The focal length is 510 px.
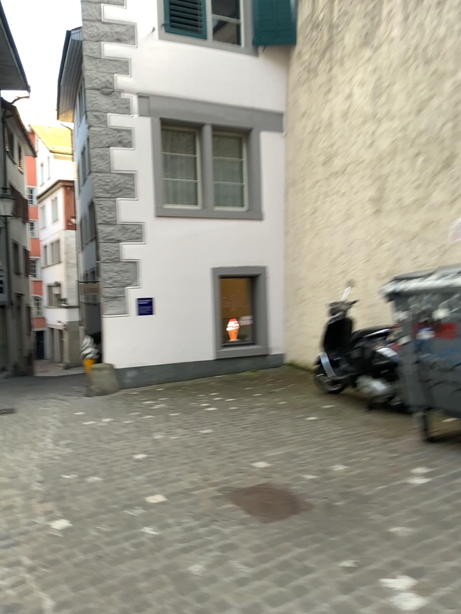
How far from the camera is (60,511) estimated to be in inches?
125

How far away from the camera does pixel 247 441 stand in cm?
433

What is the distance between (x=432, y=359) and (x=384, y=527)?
4.79 ft

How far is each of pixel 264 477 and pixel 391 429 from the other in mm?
1403

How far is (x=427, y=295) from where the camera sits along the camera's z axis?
3.77 meters

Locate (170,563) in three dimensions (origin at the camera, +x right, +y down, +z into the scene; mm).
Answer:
(-280, 1252, 2418)

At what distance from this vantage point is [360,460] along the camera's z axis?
11.7 ft

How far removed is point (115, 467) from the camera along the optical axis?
3928 millimetres

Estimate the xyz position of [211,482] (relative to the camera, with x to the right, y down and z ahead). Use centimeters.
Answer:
(-12, 122, 342)

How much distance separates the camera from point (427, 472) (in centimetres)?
321

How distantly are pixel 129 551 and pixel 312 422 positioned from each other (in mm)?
2580

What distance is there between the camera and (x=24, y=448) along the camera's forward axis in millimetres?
4773

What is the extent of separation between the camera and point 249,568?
7.59 ft

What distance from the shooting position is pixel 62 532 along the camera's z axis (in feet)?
9.40

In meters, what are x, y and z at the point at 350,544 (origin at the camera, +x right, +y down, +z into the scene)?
(0.58, 1.16, 2.42)
